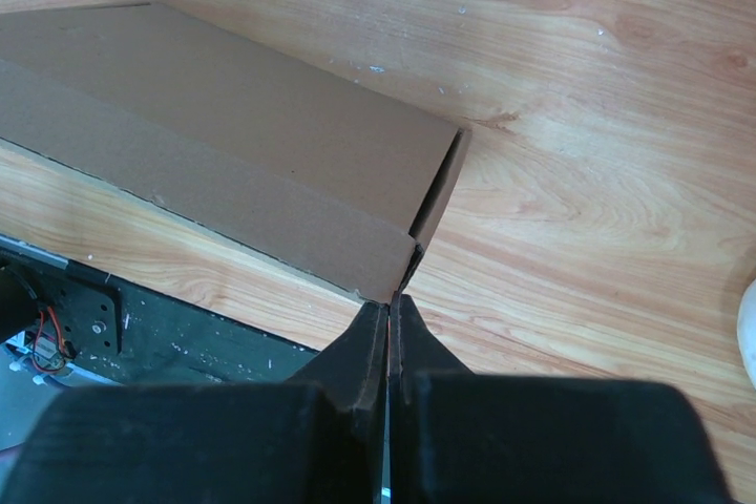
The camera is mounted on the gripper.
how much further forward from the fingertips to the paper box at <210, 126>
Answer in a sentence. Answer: The gripper's remaining advance to be level with the paper box at <210, 126> is 0.051 meters.
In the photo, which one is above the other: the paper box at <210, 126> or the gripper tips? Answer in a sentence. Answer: In the photo, the paper box at <210, 126> is above the gripper tips.
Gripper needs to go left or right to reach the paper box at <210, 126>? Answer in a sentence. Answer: In this image, the paper box at <210, 126> sits on the gripper's left.
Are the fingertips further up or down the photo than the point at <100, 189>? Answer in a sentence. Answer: In the photo, the fingertips appear further down.
